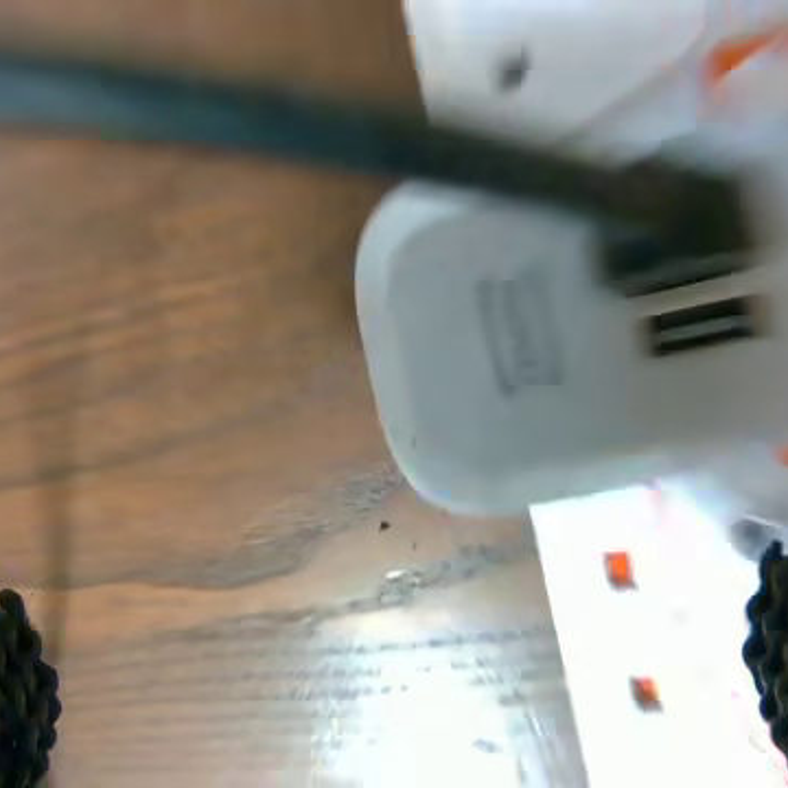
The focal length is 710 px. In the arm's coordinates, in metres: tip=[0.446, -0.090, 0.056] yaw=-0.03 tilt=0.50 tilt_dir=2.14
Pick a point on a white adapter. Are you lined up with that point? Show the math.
White adapter: at (559, 384)
Spot straight below the gripper: (462, 541)
Error right in the picture ≈ 0.024 m
Error up in the picture ≈ 0.036 m
Picture right, in the arm's axes = (cos(yaw), sin(yaw)) = (cos(-0.03), sin(-0.03)) = (1.000, -0.030)
Picture up, in the arm's axes = (-sin(yaw), cos(yaw)) = (0.030, 1.000)
Move = error right × picture right + error up × picture up = 0.024 × (1.000, -0.030) + 0.036 × (0.030, 1.000) = (0.025, 0.035) m
Goal = tip + move = (0.446, -0.090) + (0.025, 0.035) = (0.471, -0.055) m
Distance to move = √(0.025² + 0.035²) = 0.043 m
Lined up (within 0.02 m)? 0.043 ≥ 0.02, so no
